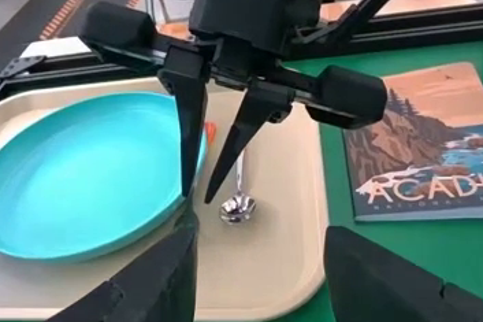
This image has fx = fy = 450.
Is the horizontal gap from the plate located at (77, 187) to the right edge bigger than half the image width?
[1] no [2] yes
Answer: [2] yes
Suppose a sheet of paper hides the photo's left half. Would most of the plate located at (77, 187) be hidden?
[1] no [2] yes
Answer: [2] yes
